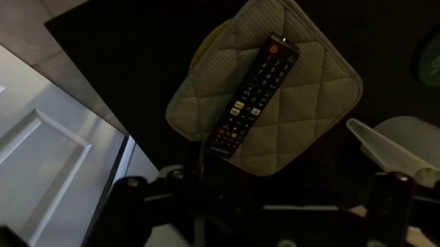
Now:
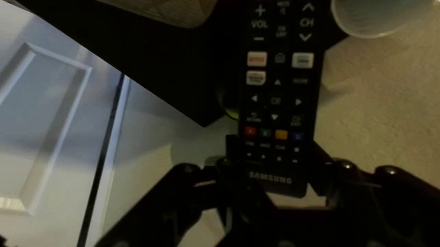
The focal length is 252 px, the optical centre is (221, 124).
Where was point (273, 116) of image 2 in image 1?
moved
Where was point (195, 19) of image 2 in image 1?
[268, 171]
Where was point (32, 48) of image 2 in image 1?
[39, 116]
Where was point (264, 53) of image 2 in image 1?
moved
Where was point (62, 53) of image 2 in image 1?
[67, 125]
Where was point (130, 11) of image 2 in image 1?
[220, 156]
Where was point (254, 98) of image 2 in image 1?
moved
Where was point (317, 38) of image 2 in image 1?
moved
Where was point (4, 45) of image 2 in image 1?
[14, 108]
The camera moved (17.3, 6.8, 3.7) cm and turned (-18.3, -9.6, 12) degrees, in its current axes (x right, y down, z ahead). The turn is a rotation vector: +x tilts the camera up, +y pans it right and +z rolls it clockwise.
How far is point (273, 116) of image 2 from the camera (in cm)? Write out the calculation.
In image 1: it moved, so can't triangulate
Depth by eye ≈ 14.3 cm
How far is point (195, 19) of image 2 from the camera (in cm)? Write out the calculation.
In image 1: (268, 171)
Lens distortion: small
Without the rotation = (268, 171) rotated by (18.3, 9.6, -12) degrees = (314, 74)
Parallax in x = 314 - 195 = 119 px
Pixels from centre = 314 - 221 = 93 px
Depth = (focal length · move right - pixels from centre · move ahead) / parallax = (252 · 17.3 - 93 · 3.7) / 119 = (4359.6 - 344.1) / 119 = 4015.5 / 119 = 33.7 cm
